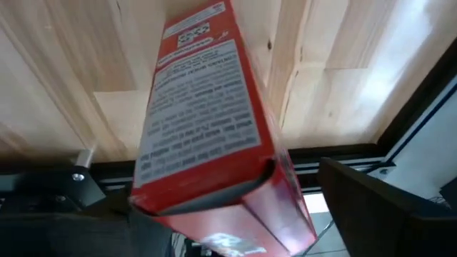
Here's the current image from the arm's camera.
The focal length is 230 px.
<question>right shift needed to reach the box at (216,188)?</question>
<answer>nope</answer>
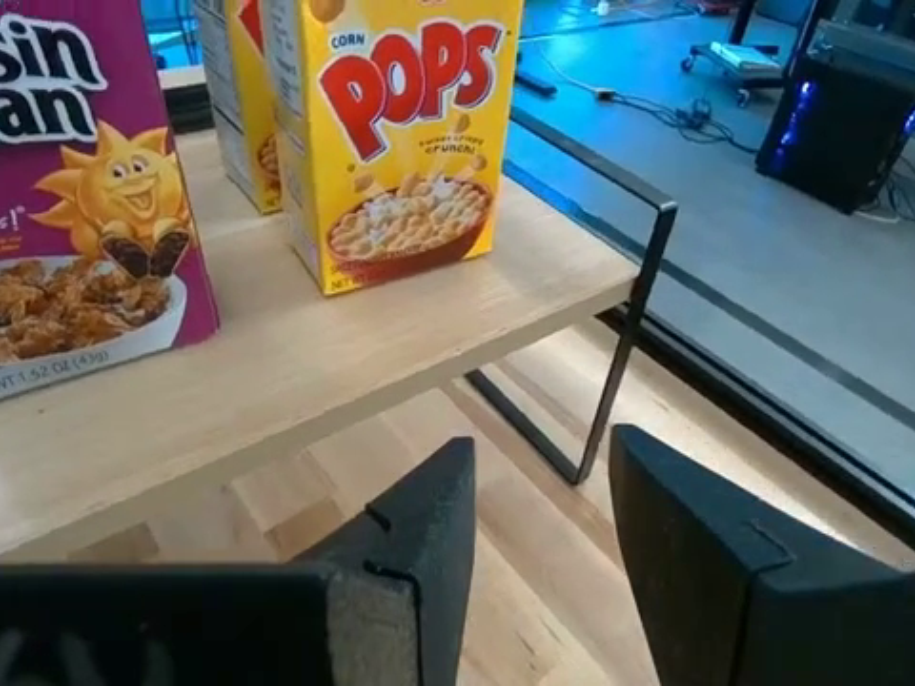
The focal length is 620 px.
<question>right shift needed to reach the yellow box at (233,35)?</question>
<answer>nope</answer>
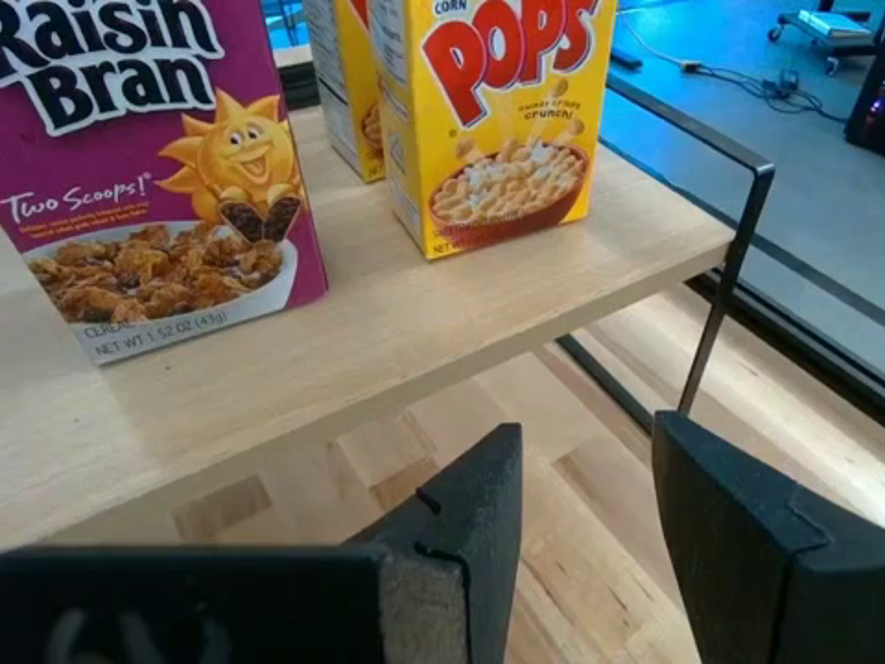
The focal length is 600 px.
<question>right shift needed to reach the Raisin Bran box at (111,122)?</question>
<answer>nope</answer>
